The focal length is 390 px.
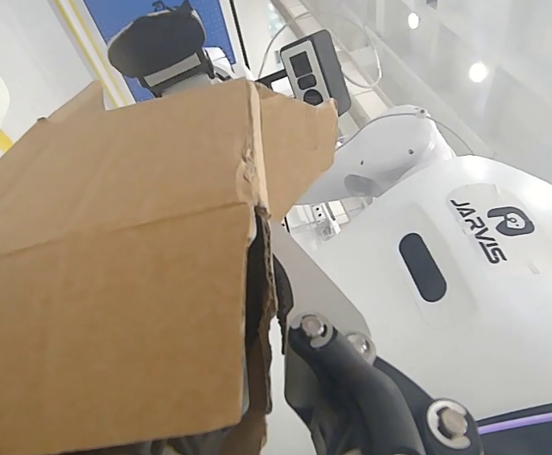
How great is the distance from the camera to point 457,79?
522.7 centimetres

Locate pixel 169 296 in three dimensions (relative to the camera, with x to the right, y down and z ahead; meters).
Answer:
(-0.019, 0.012, 0.068)

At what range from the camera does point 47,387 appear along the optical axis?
6.3 centimetres

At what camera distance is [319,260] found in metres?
0.425

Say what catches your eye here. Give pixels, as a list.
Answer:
- cardboard (79, 280)

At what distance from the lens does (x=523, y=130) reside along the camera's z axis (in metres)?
4.672

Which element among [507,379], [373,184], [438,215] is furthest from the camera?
[373,184]

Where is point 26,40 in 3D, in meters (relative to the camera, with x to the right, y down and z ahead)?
(-1.333, -0.999, 1.957)

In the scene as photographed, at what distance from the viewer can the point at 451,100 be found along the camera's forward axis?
5430mm

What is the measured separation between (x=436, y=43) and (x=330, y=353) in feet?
20.310

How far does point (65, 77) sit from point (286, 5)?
5361mm

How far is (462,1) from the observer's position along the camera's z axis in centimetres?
469.5

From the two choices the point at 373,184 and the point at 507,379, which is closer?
the point at 507,379

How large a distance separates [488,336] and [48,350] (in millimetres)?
294

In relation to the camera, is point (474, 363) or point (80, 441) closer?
point (80, 441)

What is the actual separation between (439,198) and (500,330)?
12.4 cm

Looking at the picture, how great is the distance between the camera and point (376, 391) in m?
0.074

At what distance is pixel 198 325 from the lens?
0.065 meters
